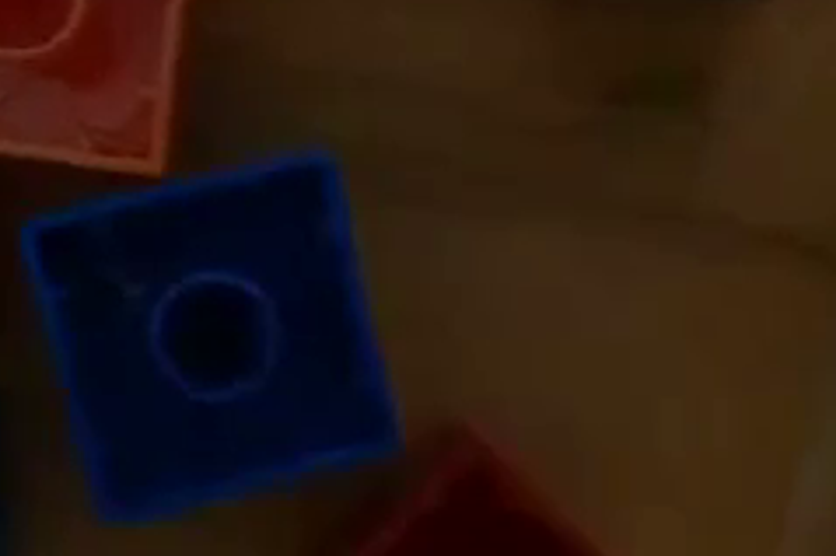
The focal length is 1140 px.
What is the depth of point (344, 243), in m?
0.111
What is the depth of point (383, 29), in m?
0.133
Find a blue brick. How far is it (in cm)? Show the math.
Location: (197, 288)
Edge pixels: (173, 185), (253, 486)
Size in the image = √((253 - 173)² + (486 - 185)²) = 311 px
Actual size ≈ 3.1 cm
Distance = focal length × actual size / size in the image = 1140 × 3.1 / 311 = 11.4 cm
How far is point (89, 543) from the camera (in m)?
0.140
